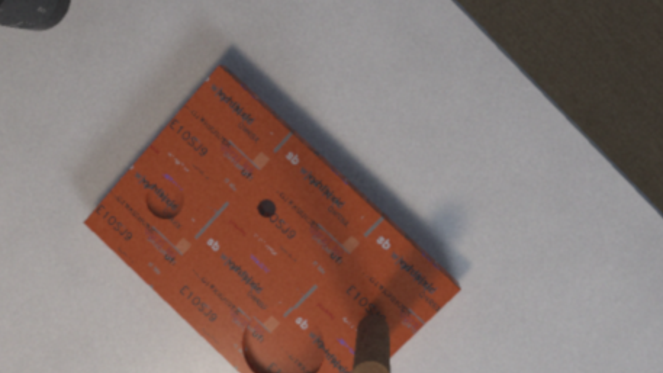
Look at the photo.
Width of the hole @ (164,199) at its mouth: 22 mm
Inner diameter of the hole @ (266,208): 10 mm
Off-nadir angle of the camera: 9 deg
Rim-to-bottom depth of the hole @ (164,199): 3 mm
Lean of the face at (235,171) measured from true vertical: 90 deg
